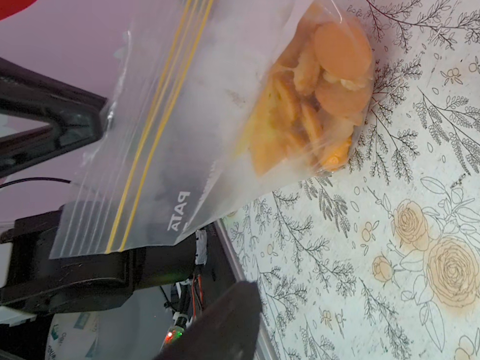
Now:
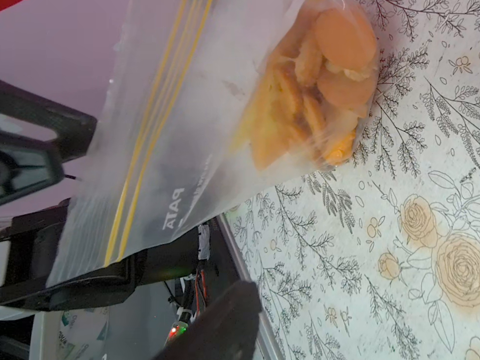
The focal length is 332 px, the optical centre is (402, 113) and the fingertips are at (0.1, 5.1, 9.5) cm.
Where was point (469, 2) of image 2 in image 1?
[460, 16]
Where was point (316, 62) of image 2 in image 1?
[314, 72]
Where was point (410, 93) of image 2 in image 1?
[404, 102]
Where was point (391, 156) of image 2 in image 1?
[385, 162]
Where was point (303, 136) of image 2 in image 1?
[300, 143]
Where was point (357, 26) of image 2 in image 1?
[353, 38]
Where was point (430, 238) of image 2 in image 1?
[422, 241]
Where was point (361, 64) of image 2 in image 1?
[358, 75]
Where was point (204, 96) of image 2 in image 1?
[205, 103]
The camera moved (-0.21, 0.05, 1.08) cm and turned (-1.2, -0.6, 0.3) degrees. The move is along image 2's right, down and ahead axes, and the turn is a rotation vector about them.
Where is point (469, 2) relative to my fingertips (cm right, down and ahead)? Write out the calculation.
In image 1: (460, 16)
Lens distortion: small
Corrected for the turn = (460, 16) rotated by (1.2, 0.6, -0.3) degrees = (463, 8)
Disparity in x = 463 - 469 = -6 px, too small to triangulate
Depth ~ 21.7 cm
Right of the camera ~ 4.4 cm
Down from the camera ~ -6.8 cm
Offset = (right, down, depth) - fingertips = (4.4, -6.8, 21.7) - (0.1, 5.1, 9.5) = (4.3, -11.9, 12.2) cm
Between the fingers? no
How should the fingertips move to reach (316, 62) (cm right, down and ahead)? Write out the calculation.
In image 1: (314, 72)
Lens distortion: small
Corrected for the turn = (314, 72) rotated by (1.2, 0.6, -0.3) degrees = (317, 65)
Disparity in y = 65 - 62 = 3 px, too small to triangulate
Depth ~ 21.2 cm
Right of the camera ~ -5.5 cm
Down from the camera ~ -3.0 cm
Offset = (right, down, depth) - fingertips = (-5.5, -3.0, 21.2) - (0.1, 5.1, 9.5) = (-5.6, -8.1, 11.7) cm
Between the fingers? no
